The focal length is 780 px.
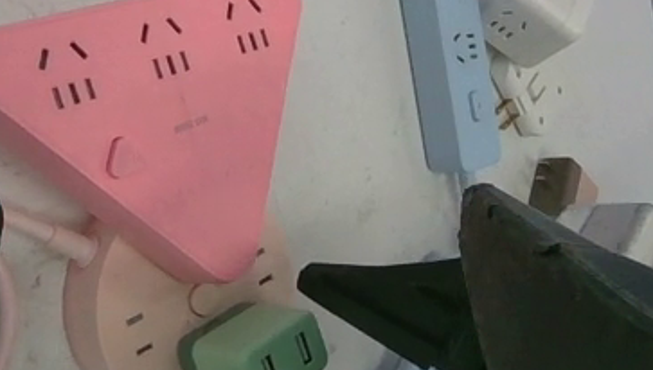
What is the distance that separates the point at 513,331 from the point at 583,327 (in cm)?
2.5

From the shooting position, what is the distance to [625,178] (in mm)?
679

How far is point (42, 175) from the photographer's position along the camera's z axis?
0.310m

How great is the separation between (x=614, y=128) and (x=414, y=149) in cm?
26.4

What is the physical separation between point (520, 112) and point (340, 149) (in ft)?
0.549

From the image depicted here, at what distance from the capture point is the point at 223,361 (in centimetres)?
29.7

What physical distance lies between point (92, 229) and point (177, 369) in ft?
0.220

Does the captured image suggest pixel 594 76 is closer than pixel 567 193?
No

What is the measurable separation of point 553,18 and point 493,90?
0.183ft

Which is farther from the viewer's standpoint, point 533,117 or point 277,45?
point 533,117

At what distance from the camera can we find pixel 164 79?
287 millimetres

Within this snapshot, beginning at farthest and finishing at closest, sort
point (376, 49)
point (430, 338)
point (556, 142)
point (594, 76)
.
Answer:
point (594, 76) > point (556, 142) > point (376, 49) > point (430, 338)

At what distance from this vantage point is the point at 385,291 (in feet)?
1.003

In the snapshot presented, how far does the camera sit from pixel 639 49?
0.710 metres

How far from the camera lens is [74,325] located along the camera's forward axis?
1.021 ft

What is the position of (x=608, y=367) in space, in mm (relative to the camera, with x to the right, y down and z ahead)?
(32, 20, 94)

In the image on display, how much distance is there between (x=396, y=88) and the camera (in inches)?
18.55

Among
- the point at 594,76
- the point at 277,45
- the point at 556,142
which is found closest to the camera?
the point at 277,45

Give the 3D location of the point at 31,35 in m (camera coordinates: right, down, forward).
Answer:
(-0.100, -0.051, 0.252)

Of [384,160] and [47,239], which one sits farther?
[384,160]

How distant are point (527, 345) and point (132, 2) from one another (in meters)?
0.209

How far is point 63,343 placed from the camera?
0.318m

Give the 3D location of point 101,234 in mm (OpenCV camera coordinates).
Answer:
(-91, 20, 310)
